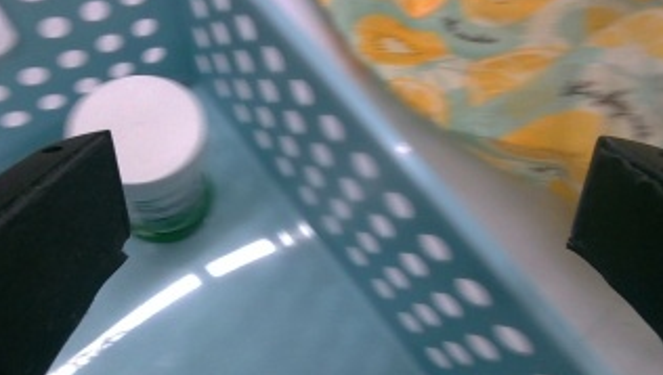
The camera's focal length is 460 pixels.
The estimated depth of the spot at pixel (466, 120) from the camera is 18.1 centimeters.
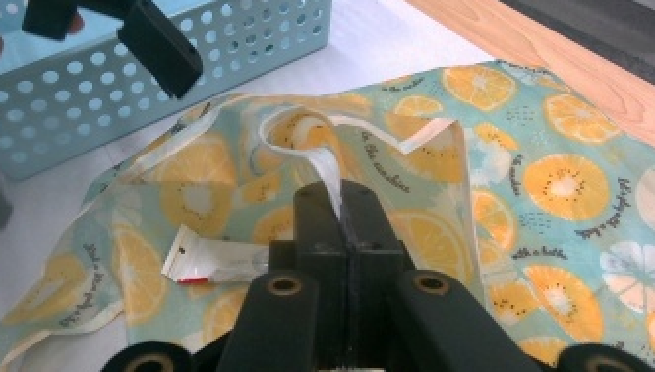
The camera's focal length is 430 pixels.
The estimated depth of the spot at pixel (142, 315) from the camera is 21.0 centimeters.
